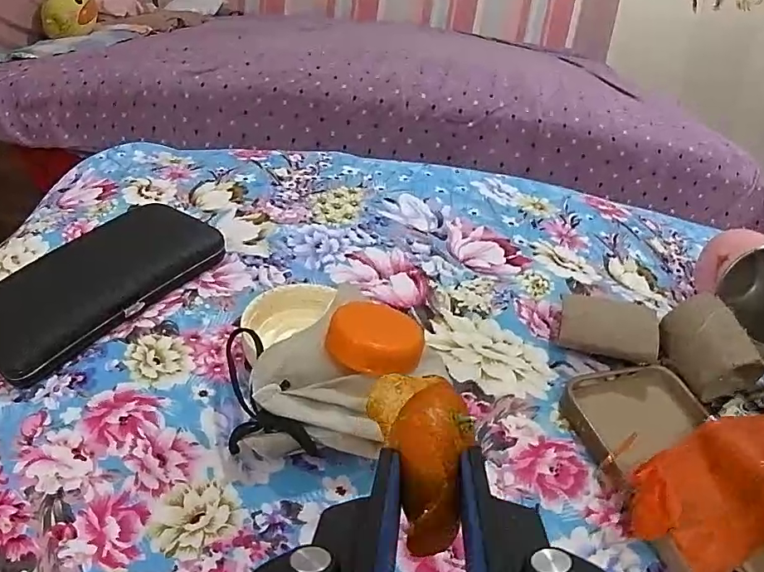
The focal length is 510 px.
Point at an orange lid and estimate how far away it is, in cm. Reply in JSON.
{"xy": [376, 340], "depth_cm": 20.0}
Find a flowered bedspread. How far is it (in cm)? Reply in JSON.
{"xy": [7, 482], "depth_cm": 14.6}
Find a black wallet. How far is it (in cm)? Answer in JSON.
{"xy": [39, 317], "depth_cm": 20.4}
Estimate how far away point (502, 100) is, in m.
0.905
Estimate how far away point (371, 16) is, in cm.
240.5
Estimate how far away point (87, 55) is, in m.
0.959
